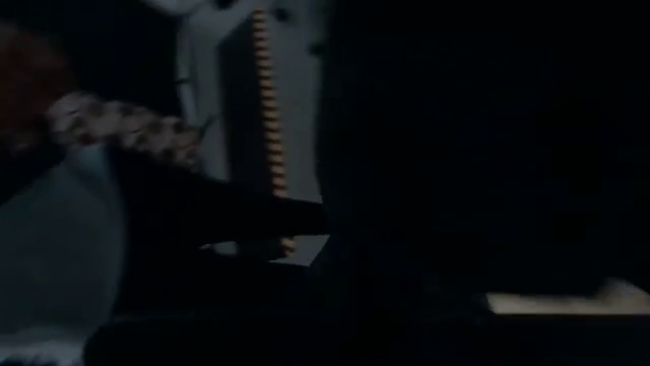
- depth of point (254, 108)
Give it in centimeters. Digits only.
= 189
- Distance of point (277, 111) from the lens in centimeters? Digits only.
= 177
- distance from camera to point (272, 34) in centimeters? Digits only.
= 183
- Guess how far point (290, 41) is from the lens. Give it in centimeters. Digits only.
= 173
